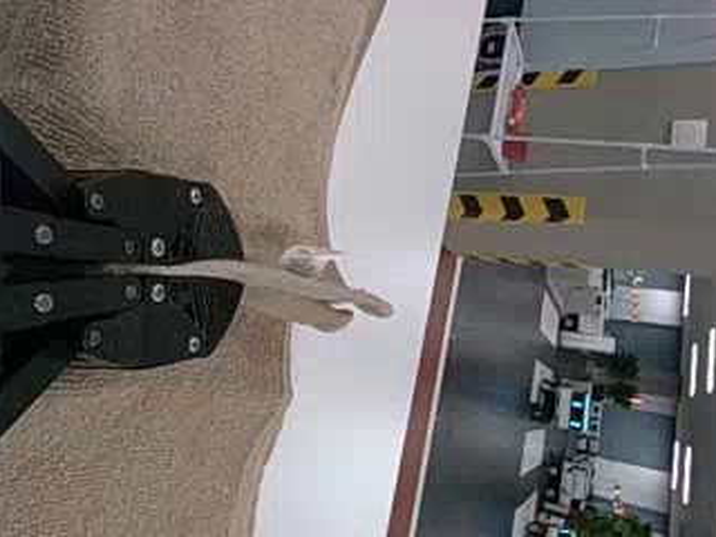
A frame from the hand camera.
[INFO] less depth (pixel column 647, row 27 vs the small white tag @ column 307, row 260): The small white tag @ column 307, row 260
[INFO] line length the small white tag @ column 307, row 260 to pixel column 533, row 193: 1.98 metres
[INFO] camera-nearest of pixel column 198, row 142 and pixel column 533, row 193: Pixel column 198, row 142
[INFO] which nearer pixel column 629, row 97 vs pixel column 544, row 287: Pixel column 629, row 97
